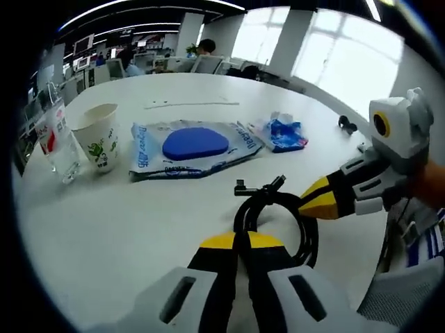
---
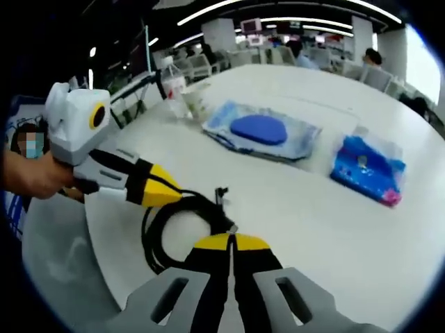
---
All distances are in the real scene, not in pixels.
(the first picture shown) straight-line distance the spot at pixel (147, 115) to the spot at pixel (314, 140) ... 46.8 cm
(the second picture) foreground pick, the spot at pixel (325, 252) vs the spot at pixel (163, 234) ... the spot at pixel (325, 252)
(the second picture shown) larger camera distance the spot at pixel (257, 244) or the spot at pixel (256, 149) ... the spot at pixel (256, 149)
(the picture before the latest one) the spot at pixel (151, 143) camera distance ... 20.2 cm
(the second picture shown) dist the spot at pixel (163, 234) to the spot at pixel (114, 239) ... 10.1 cm
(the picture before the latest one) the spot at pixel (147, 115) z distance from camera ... 28.0 cm
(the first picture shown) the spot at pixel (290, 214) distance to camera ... 18.8 cm
